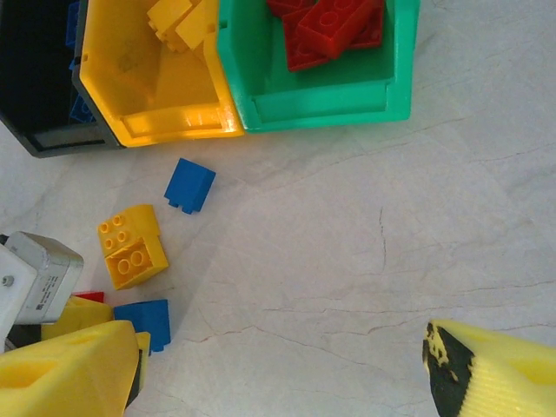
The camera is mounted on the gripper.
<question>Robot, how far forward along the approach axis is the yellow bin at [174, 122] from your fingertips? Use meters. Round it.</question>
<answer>About 0.21 meters.</answer>
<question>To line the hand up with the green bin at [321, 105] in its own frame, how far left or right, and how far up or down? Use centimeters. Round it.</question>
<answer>3 centimeters to the right, then 3 centimeters up.</answer>
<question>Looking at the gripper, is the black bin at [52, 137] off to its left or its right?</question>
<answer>Left.</answer>
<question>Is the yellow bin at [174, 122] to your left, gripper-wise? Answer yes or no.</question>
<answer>Yes.</answer>
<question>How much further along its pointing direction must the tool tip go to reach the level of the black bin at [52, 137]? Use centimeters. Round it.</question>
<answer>About 26 centimeters.</answer>
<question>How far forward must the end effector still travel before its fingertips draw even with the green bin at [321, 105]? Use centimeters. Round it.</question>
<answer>About 18 centimeters.</answer>
